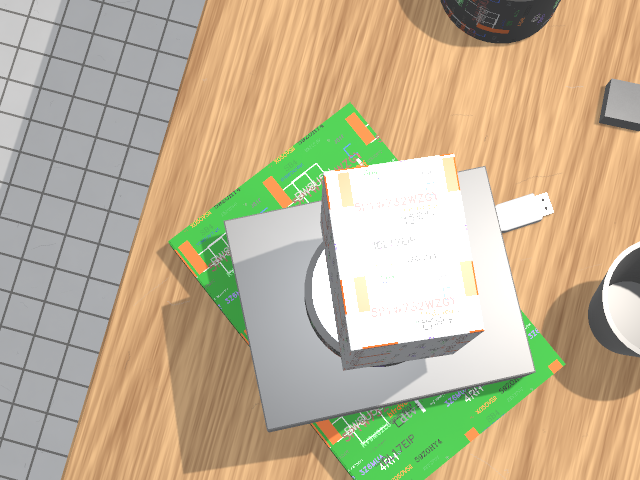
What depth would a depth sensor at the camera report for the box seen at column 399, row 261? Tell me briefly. Around 59.9 centimeters.
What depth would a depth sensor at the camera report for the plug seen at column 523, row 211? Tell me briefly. Around 82.9 centimeters.
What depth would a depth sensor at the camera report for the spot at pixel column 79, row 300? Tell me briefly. Around 161.9 centimeters.
